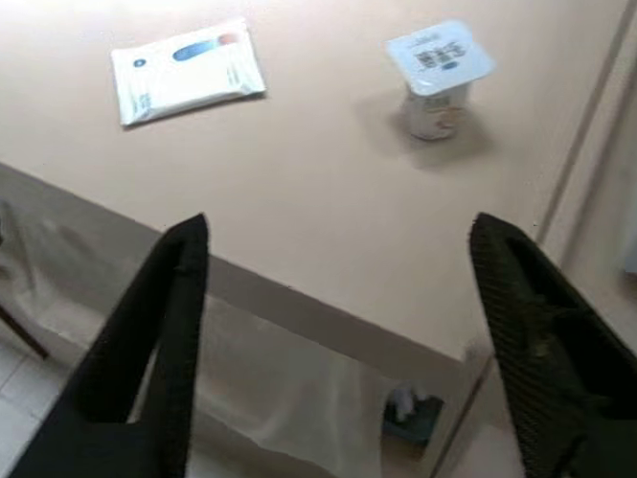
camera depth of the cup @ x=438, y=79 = 45.5 cm
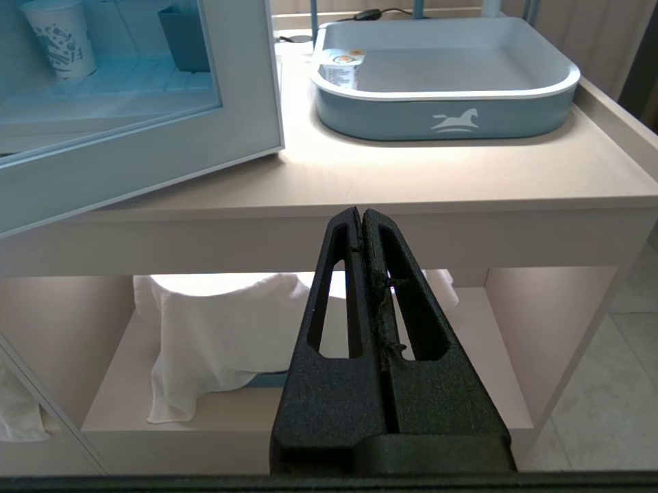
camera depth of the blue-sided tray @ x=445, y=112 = 53.0 cm
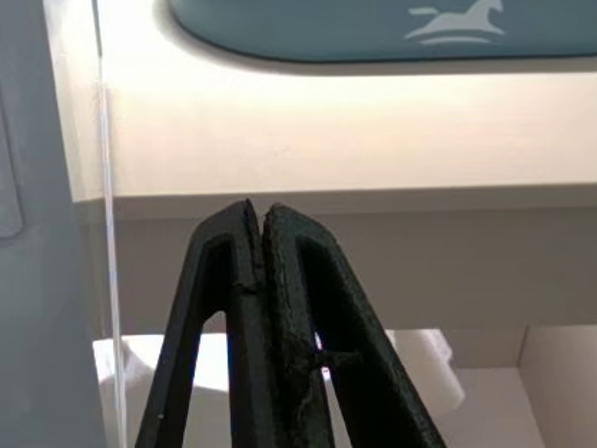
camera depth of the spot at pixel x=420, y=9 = 55.5 cm
